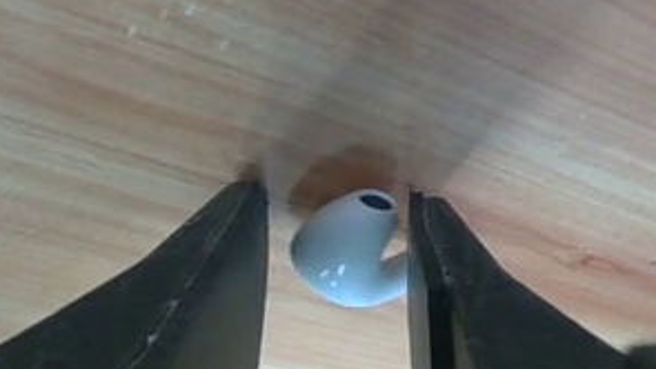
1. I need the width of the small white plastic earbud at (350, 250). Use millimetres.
About 16 millimetres, judging by the image.
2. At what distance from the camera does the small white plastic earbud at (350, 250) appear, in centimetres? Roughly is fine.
About 15 centimetres from the camera.
